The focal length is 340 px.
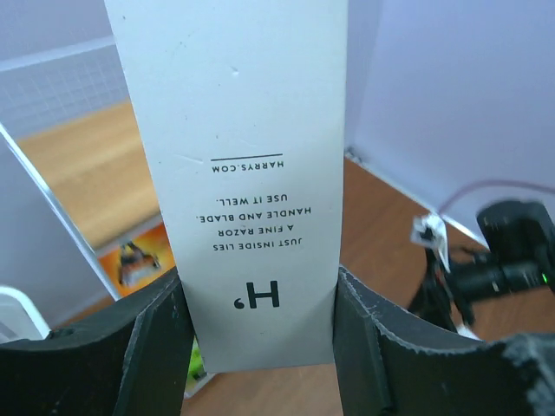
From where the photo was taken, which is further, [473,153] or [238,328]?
[473,153]

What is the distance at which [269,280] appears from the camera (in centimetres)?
11.5

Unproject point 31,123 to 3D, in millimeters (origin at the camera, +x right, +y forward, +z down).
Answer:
(-273, 362, -95)

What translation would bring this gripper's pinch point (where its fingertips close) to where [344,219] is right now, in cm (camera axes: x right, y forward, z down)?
(16.1, 69.0, -0.2)

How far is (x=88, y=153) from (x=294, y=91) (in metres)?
0.320

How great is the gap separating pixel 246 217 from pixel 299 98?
0.038 m

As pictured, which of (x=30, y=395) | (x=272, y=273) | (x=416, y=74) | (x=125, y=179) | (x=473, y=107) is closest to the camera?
(x=30, y=395)

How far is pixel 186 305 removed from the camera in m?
0.118

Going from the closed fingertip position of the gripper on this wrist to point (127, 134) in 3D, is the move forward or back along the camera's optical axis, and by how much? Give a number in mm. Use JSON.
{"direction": "forward", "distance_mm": 212}

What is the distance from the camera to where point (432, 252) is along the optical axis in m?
0.493

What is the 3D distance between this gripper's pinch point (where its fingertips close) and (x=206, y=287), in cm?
3.7

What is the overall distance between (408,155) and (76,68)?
78.9 centimetres

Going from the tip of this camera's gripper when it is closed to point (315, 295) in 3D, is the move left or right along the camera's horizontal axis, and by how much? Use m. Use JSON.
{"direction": "right", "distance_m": 0.019}

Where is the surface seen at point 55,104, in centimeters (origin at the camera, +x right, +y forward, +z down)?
(-25.1, 36.9, -11.7)

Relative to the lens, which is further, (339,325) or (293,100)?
(339,325)

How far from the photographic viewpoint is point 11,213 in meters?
0.479

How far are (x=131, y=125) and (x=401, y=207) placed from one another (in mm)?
696

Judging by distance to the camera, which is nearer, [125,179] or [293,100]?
[293,100]

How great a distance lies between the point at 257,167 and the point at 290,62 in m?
0.029

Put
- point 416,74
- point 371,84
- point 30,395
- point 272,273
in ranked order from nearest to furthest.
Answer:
point 30,395 < point 272,273 < point 416,74 < point 371,84

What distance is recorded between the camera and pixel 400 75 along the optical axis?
81.9cm

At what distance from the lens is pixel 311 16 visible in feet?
0.258

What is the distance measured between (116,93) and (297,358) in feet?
1.301

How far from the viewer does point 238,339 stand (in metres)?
0.127

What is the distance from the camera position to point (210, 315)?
12.1 centimetres

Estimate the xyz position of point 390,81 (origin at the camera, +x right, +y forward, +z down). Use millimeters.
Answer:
(271, 847, -327)

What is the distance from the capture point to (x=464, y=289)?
45.2cm
